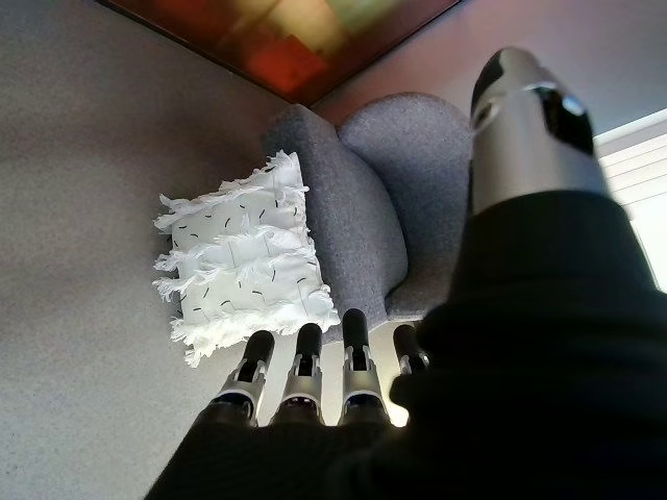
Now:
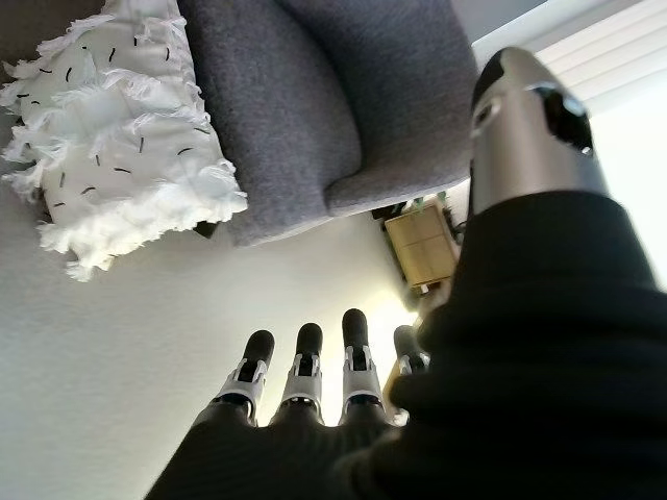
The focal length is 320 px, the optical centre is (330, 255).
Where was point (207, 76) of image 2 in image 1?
[314, 219]
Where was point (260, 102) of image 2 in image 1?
[348, 237]
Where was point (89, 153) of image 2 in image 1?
[235, 279]
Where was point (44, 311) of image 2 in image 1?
[166, 393]
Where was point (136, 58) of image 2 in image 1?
[277, 216]
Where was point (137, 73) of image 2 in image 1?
[277, 227]
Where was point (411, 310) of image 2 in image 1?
hidden
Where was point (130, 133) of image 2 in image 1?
[267, 267]
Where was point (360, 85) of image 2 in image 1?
[408, 205]
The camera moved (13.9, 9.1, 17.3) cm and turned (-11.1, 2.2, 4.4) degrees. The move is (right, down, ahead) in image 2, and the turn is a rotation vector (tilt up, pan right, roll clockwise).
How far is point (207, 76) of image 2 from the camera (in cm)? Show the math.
In image 1: (314, 219)
Lens distortion: small
Without the rotation = (314, 219) rotated by (11.1, -2.2, -4.4) degrees = (295, 156)
Parallax in x = 295 - 207 = 88 px
Pixels from centre = 295 - 330 = -35 px
Depth = (focal length * move right - pixels from centre * move ahead) / parallax = (320 * 13.9 - (-35) * 17.3) / 88 = (4448 - (-605.5)) / 88 = 5053.5 / 88 = 57.4 cm
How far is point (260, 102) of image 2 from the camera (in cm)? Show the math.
In image 1: (348, 237)
Lens distortion: small
Without the rotation = (348, 237) rotated by (11.1, -2.2, -4.4) degrees = (332, 173)
Parallax in x = 332 - 260 = 72 px
Pixels from centre = 332 - 330 = 2 px
Depth = (focal length * move right - pixels from centre * move ahead) / parallax = (320 * 13.9 - 2 * 17.3) / 72 = (4448 - 34.6) / 72 = 4413.4 / 72 = 61.3 cm
